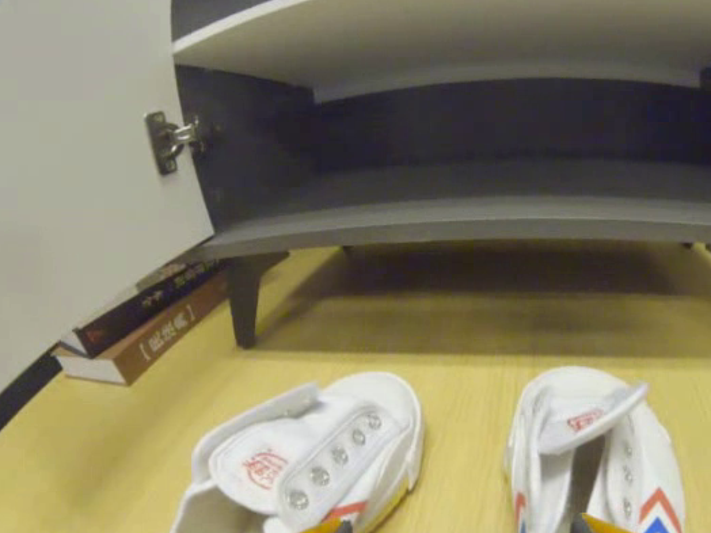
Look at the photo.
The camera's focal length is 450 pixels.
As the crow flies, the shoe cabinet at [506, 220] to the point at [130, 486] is 333 millimetres.
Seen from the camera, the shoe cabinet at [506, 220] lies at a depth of 240 millimetres.
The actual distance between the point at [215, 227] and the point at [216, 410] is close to 173 millimetres.
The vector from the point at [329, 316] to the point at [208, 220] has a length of 159 millimetres.
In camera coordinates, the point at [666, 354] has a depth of 258 millimetres.
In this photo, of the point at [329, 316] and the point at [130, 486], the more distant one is the point at [329, 316].
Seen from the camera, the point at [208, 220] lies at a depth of 356 millimetres.
